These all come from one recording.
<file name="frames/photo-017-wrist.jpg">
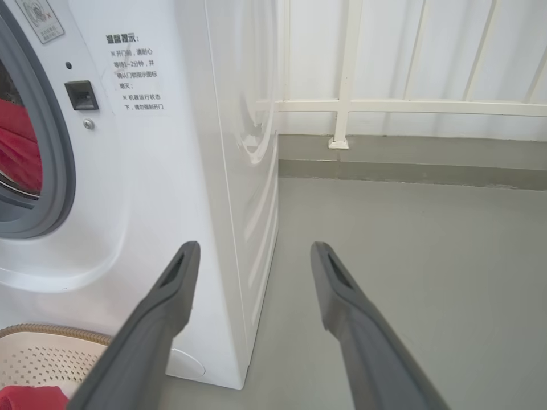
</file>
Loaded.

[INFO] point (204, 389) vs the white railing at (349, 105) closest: point (204, 389)
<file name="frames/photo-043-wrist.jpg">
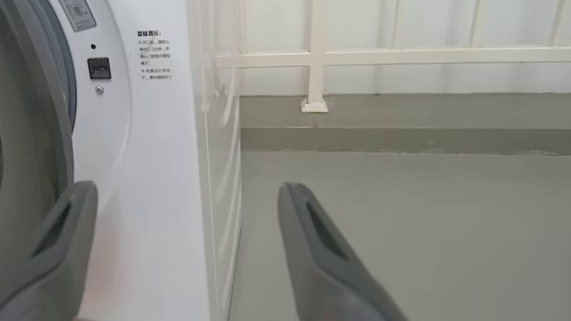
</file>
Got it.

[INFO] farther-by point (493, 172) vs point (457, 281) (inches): 14.5
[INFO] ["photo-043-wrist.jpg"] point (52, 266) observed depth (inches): 3.0
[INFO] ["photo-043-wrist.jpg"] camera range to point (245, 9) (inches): 55.6
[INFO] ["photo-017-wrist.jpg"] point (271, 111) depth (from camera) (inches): 22.0
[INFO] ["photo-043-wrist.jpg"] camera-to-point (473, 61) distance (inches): 56.5
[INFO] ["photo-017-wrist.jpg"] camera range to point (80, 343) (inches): 15.5
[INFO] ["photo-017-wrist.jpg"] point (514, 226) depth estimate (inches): 33.6
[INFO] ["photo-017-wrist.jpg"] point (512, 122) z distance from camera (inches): 46.1
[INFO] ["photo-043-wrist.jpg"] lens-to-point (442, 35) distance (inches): 58.0
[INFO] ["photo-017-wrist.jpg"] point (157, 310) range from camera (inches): 2.8
